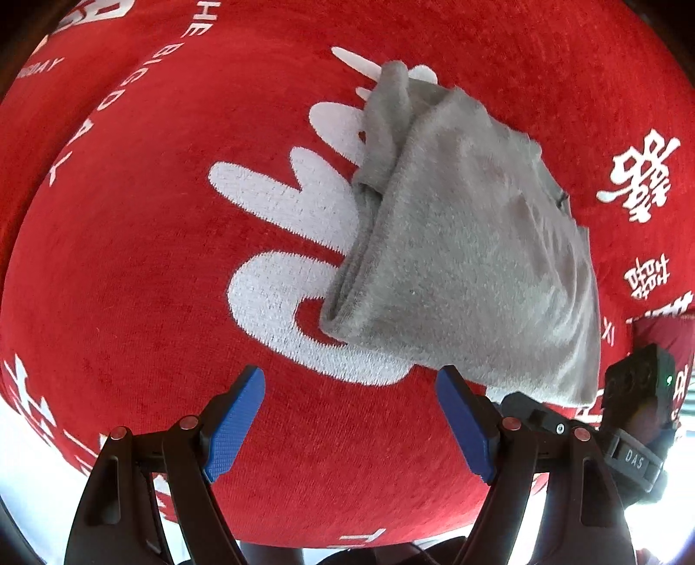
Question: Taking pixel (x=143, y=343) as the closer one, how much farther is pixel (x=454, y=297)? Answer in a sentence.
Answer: Pixel (x=454, y=297) is more remote from the camera than pixel (x=143, y=343) by 5.4 cm.

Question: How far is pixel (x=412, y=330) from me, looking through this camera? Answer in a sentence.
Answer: From the viewpoint of this photo, pixel (x=412, y=330) is 15.3 cm away.

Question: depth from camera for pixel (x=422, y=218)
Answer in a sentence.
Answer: Pixel (x=422, y=218) appears at a camera distance of 15.1 cm.

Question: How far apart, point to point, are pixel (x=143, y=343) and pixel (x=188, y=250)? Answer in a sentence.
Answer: Pixel (x=188, y=250) lies at a distance from pixel (x=143, y=343) of about 5.8 cm.

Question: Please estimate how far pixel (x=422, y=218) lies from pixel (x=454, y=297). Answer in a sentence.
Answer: Going straight from pixel (x=422, y=218) to pixel (x=454, y=297) covers 5.6 cm.

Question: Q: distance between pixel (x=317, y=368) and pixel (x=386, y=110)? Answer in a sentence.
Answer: The estimated distance from pixel (x=386, y=110) to pixel (x=317, y=368) is 18.9 cm.

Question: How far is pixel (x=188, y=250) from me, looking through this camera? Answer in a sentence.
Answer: Seen from the camera, pixel (x=188, y=250) lies at a depth of 12.5 cm.

